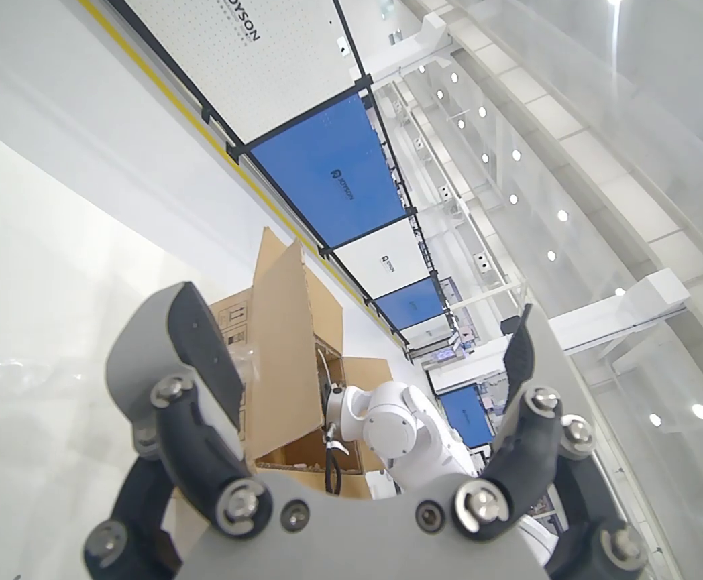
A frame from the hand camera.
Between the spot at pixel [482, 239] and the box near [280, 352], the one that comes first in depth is the box near [280, 352].
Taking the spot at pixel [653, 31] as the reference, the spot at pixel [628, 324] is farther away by 1.23 m.
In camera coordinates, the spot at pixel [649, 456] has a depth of 5.26 m.
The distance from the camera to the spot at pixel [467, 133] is 7.36 m.
